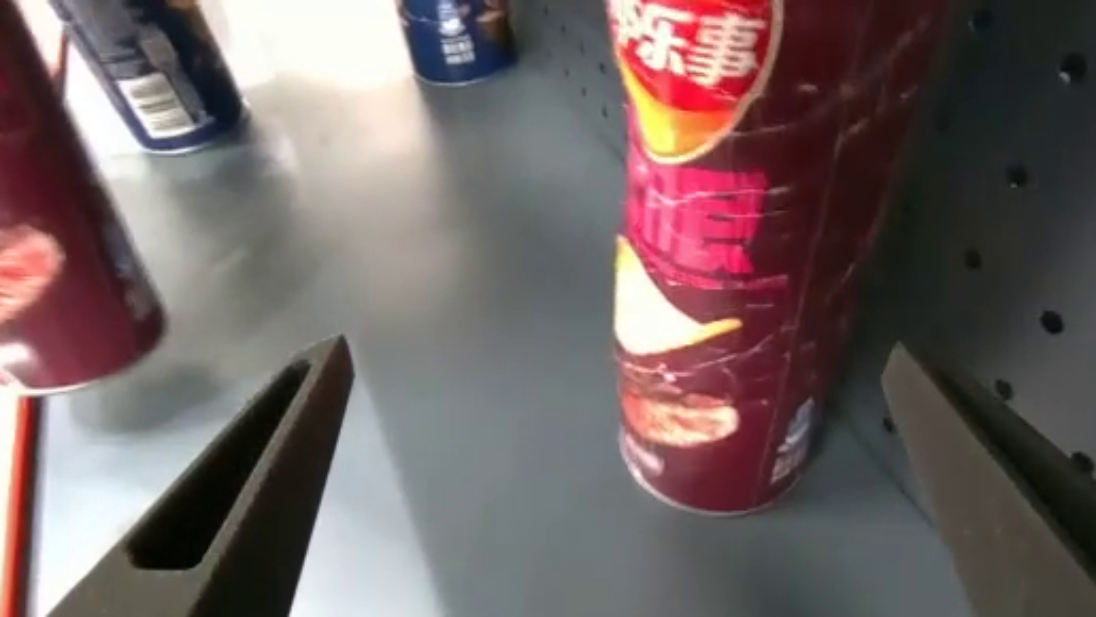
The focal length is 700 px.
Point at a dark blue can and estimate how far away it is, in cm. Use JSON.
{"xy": [460, 41], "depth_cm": 41.1}
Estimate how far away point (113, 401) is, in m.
0.292
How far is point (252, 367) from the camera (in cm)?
29.8
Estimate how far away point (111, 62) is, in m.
0.357
